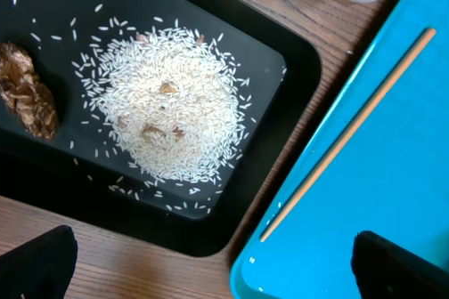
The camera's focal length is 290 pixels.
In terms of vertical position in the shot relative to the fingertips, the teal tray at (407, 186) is further up.
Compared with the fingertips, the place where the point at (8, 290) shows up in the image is lower.
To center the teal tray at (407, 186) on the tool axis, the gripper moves 19.6 centimeters right and 10.0 centimeters down.
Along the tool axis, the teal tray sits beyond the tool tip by 17.2 centimeters.
